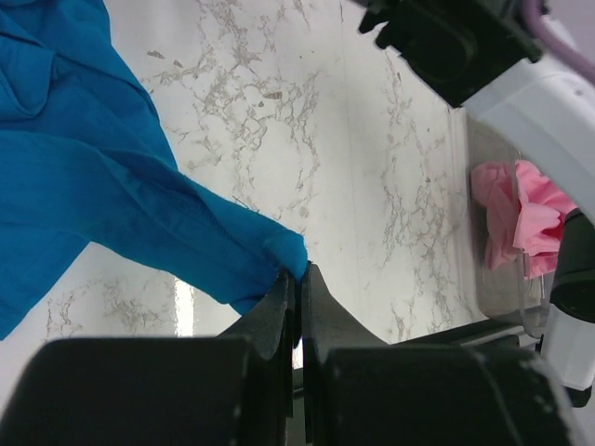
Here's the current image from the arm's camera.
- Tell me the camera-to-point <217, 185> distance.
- About 14.0 inches
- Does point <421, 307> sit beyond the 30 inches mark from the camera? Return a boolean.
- False
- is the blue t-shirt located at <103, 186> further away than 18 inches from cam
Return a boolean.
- False
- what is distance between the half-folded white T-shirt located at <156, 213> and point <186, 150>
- This photo doesn't show any half-folded white T-shirt.
